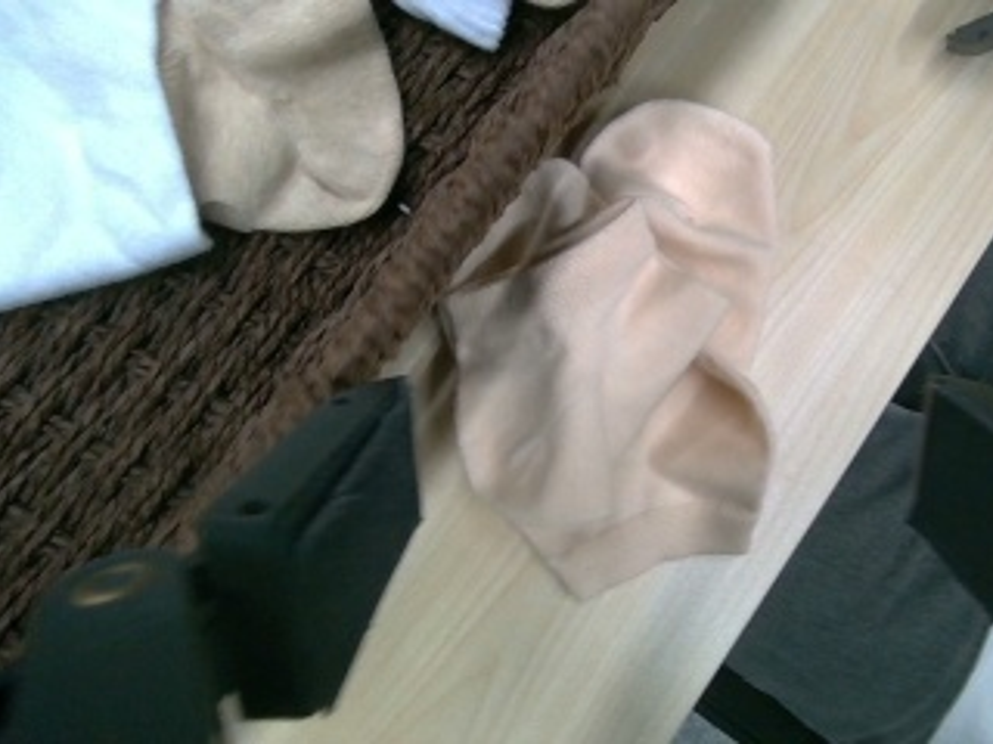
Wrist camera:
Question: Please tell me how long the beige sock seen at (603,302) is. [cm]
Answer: 15.2 centimeters

